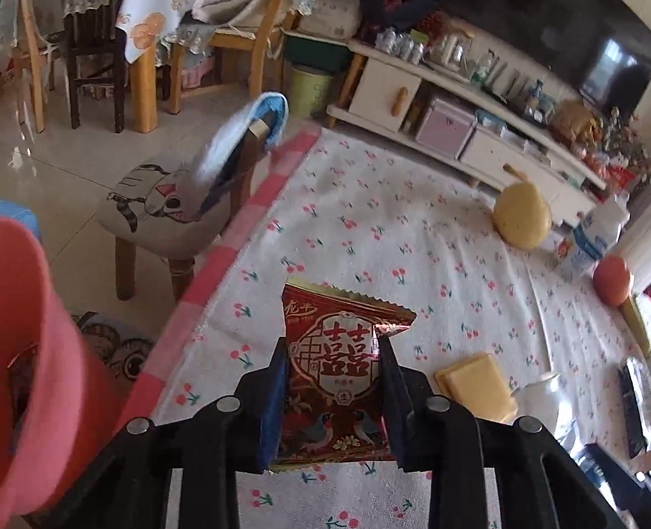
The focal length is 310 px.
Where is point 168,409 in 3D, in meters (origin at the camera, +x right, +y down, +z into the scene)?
(-0.090, 0.082, 0.145)

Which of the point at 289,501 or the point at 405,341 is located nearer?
the point at 289,501

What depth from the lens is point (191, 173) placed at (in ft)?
1.03

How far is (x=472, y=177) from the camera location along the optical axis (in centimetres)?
136.1

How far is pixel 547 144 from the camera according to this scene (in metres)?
1.11

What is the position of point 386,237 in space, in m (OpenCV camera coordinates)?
(0.056, -0.025, 0.284)

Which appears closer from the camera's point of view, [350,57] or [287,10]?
[287,10]

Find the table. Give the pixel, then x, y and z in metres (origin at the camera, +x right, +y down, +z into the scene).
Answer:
[388,231], at (0.060, -0.032, 0.290)

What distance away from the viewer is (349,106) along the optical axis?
4.224ft

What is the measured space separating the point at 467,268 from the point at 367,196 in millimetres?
129

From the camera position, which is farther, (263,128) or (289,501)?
(263,128)

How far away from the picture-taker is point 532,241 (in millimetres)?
321

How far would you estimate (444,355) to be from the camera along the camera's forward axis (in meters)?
0.22

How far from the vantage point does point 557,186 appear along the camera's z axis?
1196 millimetres

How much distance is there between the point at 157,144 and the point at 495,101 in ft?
4.95

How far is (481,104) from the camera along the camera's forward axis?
1112 millimetres

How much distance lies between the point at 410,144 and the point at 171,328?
4.462 feet

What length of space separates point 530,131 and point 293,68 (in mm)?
1156
